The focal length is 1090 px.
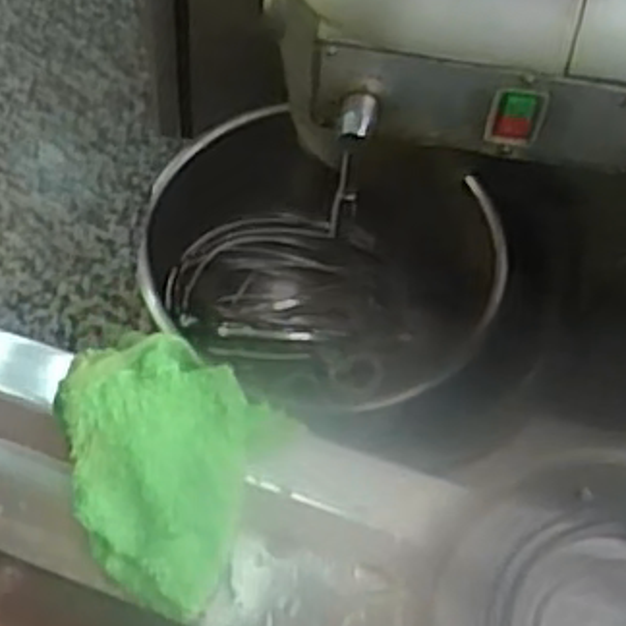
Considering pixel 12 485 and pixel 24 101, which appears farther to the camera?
pixel 24 101

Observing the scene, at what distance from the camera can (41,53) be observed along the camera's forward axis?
1619 millimetres

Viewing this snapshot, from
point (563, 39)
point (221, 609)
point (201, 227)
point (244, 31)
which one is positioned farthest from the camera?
point (244, 31)

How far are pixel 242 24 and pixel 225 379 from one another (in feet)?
3.45

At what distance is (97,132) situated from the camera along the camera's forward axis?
1.55 metres

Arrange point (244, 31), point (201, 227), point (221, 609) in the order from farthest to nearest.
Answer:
point (244, 31) > point (201, 227) > point (221, 609)

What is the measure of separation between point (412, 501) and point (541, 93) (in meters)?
0.34

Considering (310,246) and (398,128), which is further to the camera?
(310,246)

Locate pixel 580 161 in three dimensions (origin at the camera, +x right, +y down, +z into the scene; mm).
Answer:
(185, -107, 796)

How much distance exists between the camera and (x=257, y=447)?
514 mm

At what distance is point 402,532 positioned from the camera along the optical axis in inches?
20.04

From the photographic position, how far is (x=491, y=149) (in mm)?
799

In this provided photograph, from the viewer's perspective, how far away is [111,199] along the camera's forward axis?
4.926ft

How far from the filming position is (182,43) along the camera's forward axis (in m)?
1.54

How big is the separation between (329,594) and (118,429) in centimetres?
11.9

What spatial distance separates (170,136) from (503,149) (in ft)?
2.72

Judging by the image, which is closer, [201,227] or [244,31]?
[201,227]

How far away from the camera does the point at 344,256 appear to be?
1.26m

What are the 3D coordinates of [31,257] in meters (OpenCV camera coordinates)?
(-0.392, -0.076, 1.491)

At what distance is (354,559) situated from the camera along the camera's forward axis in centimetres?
50.4

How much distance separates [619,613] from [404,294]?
916mm

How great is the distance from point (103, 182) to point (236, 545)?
1.10 m

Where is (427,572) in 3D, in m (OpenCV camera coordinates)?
(0.050, 0.115, 0.502)
